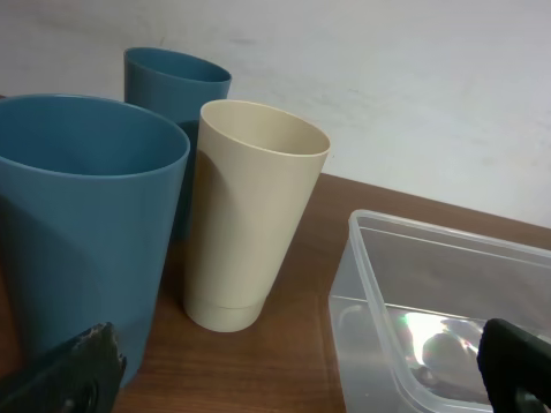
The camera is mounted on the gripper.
1. For the TCP to reach the blue cup at column 81, row 156, what translation is needed in the TCP frame? Reply in plain English.
From the current fingertip position, the blue cup at column 81, row 156 is reached by moving 5.0 inches left, 0.2 inches up and 5.2 inches forward.
2. After a 5 inches push forward along its pointing axis, is the end effector still shy of the container at column 430, row 278? Return a boolean.
True
3. lateral delta fingertips to the container at column 430, row 278
Reply in plain English.
Centering the tool tip on the container at column 430, row 278 calls for a sideways translation of 5.0 inches right.
